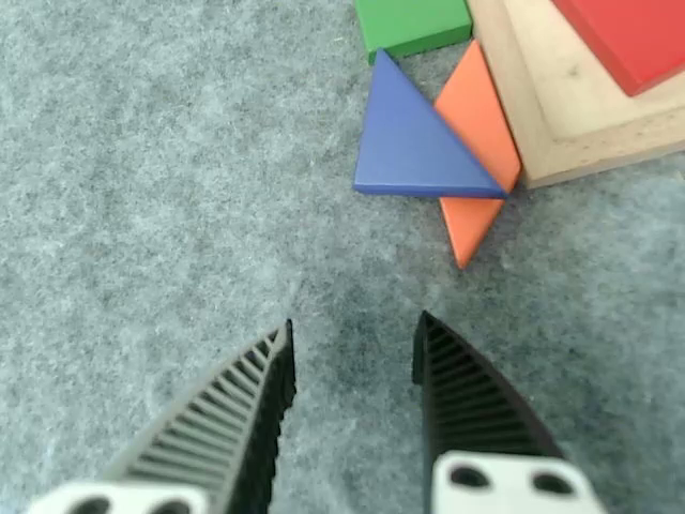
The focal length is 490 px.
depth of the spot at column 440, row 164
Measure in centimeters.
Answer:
14.5 cm
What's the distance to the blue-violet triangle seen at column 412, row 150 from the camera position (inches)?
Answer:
5.8 in
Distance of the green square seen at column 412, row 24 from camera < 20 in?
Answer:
yes
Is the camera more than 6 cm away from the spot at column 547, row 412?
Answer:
yes
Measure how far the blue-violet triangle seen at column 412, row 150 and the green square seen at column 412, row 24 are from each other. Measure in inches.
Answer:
1.9 in
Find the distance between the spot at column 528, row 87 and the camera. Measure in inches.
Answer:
5.8 in
